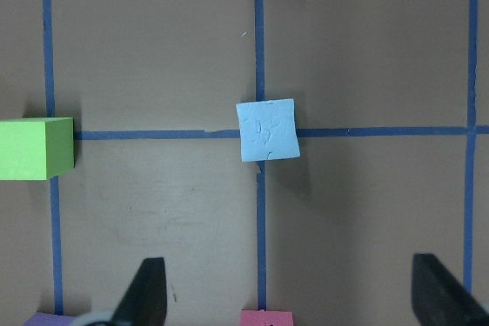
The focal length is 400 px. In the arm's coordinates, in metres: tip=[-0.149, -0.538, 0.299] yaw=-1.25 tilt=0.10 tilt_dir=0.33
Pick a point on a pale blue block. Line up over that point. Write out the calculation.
Pale blue block: pixel (266, 122)
Where the gripper would land: (268, 166)
Error right in the picture ≈ -0.003 m
Error up in the picture ≈ 0.052 m
Picture right, in the arm's axes = (cos(yaw), sin(yaw)) = (cos(-1.25), sin(-1.25)) = (0.315, -0.949)
Picture up, in the arm's axes = (-sin(yaw), cos(yaw)) = (0.949, 0.315)
Move = error right × picture right + error up × picture up = -0.003 × (0.315, -0.949) + 0.052 × (0.949, 0.315) = (0.048, 0.019) m
New position = tip + move = (-0.149, -0.538) + (0.048, 0.019) = (-0.101, -0.519) m
Distance to move = √(0.048² + 0.019²) = 0.052 m
Lined up already (within 0.02 m)? 0.052 ≥ 0.02, so no
